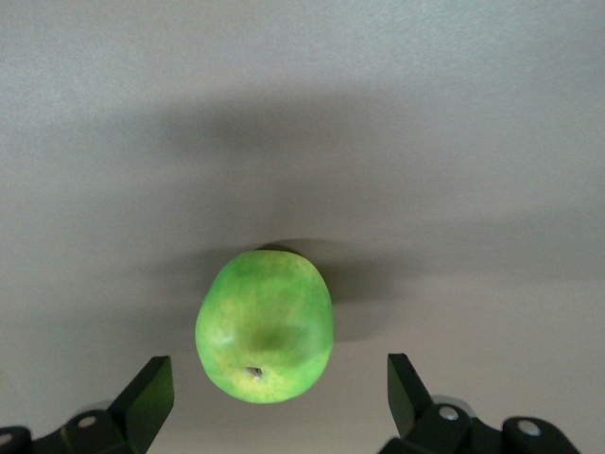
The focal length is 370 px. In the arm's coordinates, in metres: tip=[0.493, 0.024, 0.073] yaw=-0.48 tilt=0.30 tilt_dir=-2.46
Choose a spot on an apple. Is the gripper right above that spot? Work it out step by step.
Apple: at (266, 321)
Going straight down, the gripper lands at: (285, 340)
Offset right in the picture ≈ -0.010 m
Offset up in the picture ≈ 0.008 m
Picture right, in the arm's axes = (cos(yaw), sin(yaw)) = (cos(-0.48), sin(-0.48)) = (0.887, -0.462)
Picture up, in the arm's axes = (-sin(yaw), cos(yaw)) = (0.462, 0.887)
Move = offset right × picture right + offset up × picture up = -0.010 × (0.887, -0.462) + 0.008 × (0.462, 0.887) = (-0.005, 0.012) m
Target = tip + move = (0.493, 0.024) + (-0.005, 0.012) = (0.488, 0.036) m
Distance to move = √((-0.005)² + 0.012²) = 0.013 m
Lined up (within 0.02 m)? 0.013 < 0.02, so yes
